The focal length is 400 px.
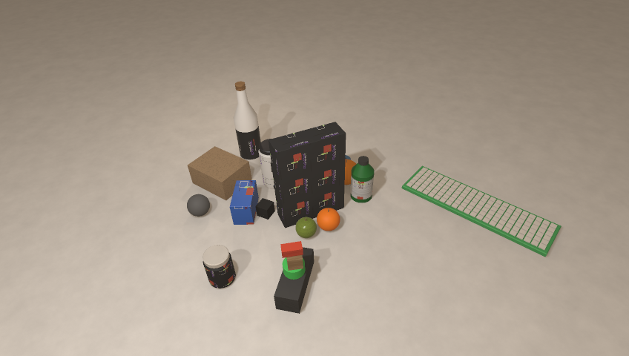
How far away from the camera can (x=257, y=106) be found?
5.534 feet

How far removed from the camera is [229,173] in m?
1.225

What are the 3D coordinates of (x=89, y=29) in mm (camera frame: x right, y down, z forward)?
(-1396, -922, 2463)

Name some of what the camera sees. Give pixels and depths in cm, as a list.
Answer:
- bottle (246,127): 125.8 cm
- block (294,288): 93.0 cm
- box (244,202): 113.1 cm

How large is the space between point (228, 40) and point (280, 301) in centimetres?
175.7

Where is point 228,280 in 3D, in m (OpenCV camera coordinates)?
(-0.214, 0.256, 0.991)

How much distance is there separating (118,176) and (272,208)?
57.6 cm

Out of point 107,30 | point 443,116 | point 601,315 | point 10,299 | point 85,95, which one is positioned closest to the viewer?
point 601,315

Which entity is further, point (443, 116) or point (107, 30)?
point (107, 30)

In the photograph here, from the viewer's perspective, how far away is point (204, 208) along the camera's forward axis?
3.825 feet

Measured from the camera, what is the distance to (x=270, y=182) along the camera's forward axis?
4.137 ft

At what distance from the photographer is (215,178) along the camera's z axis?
121.1 centimetres

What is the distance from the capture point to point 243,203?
1.129m

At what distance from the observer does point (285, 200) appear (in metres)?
1.085

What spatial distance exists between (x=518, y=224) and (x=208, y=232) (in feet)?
2.895

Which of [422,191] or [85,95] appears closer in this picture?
[422,191]

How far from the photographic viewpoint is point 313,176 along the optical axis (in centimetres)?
107.4

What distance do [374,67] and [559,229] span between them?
3.779 ft
